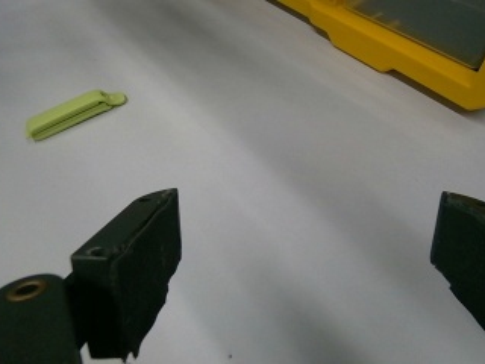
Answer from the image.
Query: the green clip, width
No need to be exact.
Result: Around 16mm, I'd say.
